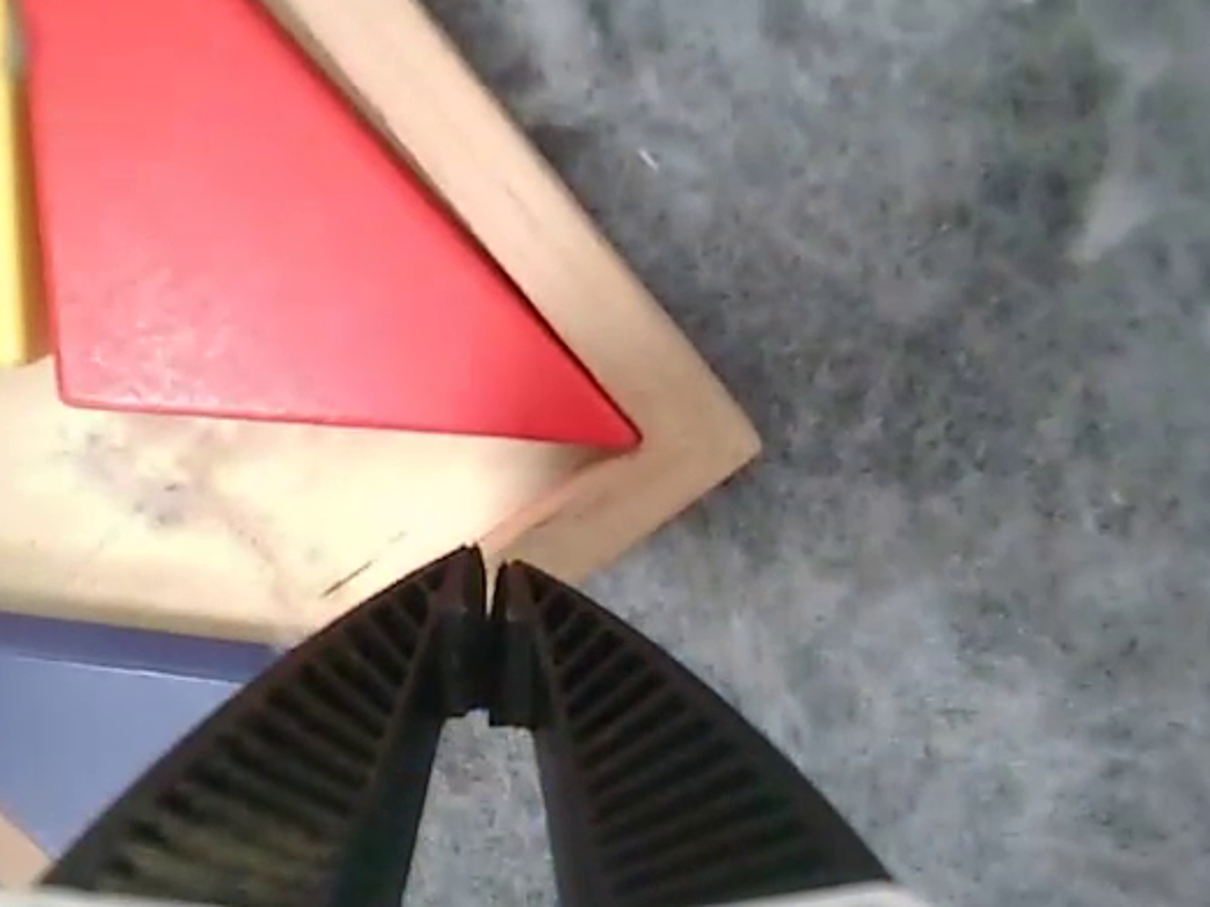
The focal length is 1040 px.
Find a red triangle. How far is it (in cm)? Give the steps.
Position in the image: (246, 260)
Endpoints: (61, 390), (359, 119)
Apparent size = √((359 - 61)² + (390 - 119)²) = 403 px
Actual size ≈ 4.8 cm
Depth = focal length × actual size / apparent size = 1040 × 4.8 / 403 = 12.4 cm
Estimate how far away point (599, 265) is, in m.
0.119
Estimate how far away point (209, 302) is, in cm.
12.0
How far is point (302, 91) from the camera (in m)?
0.113
